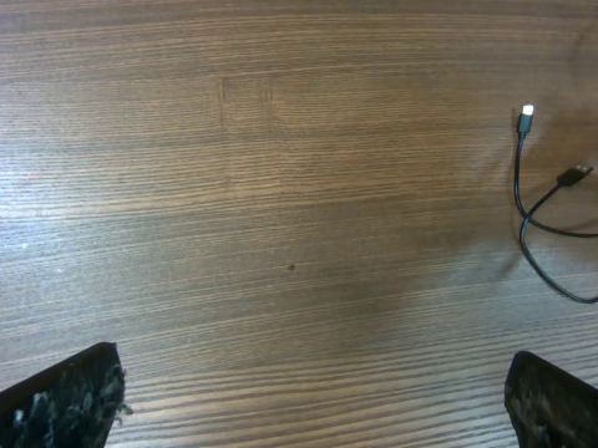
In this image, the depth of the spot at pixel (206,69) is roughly 31.2 cm.
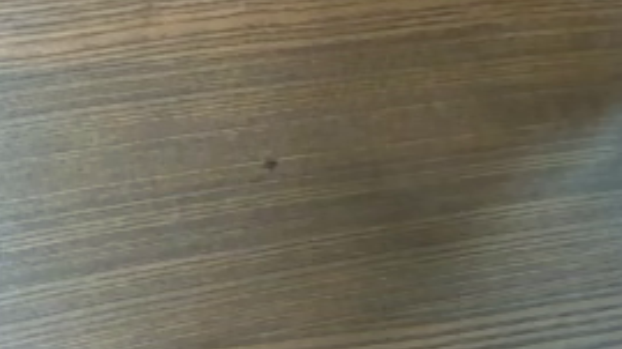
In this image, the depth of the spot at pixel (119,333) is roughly 30.9 cm.
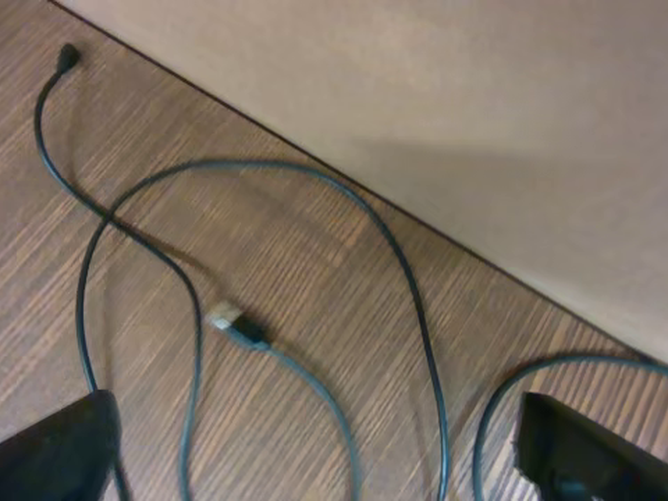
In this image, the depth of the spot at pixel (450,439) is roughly 23.0 cm.
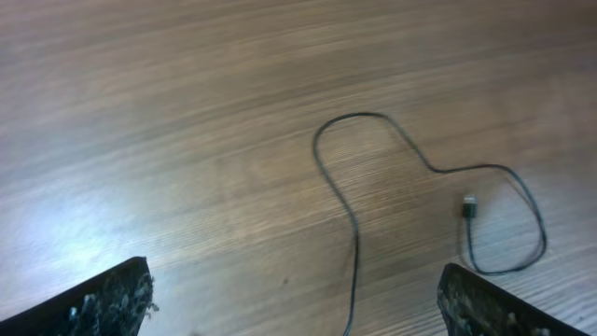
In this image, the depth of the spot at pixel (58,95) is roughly 34.8 cm.
